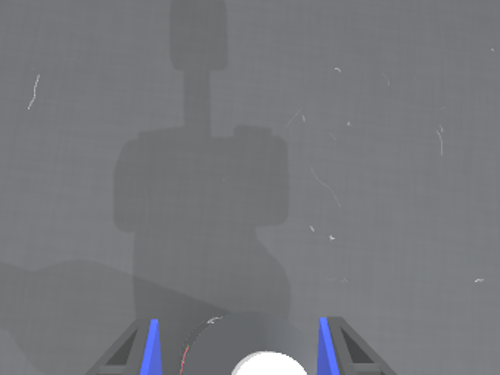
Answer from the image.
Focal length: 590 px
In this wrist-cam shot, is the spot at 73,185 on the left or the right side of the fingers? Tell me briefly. I'm going with left.
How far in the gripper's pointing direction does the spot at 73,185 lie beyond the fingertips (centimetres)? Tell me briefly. Roughly 26cm.
